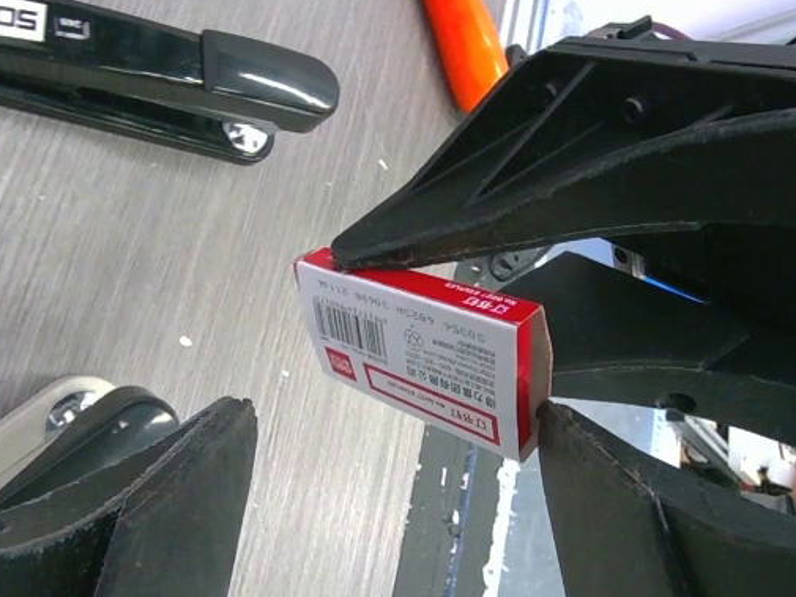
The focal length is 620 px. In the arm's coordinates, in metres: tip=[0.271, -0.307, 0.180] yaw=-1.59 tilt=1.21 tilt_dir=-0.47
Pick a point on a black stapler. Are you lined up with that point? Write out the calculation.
Black stapler: at (215, 92)
Spot straight below the gripper: (96, 413)
Offset right in the image ≈ 0.013 m
Offset up in the image ≈ 0.126 m
Image right, in the arm's axes = (cos(yaw), sin(yaw)) = (cos(-1.59), sin(-1.59)) = (-0.019, -1.000)
Image up, in the arm's axes = (-sin(yaw), cos(yaw)) = (1.000, -0.019)
Move = offset right × image right + offset up × image up = 0.013 × (-0.019, -1.000) + 0.126 × (1.000, -0.019) = (0.126, -0.015) m
Goal = tip + move = (0.271, -0.307) + (0.126, -0.015) = (0.397, -0.322) m
Distance to move = √(0.126² + (-0.015)²) = 0.127 m
Lined up (within 0.02 m)? 0.127 ≥ 0.02, so no
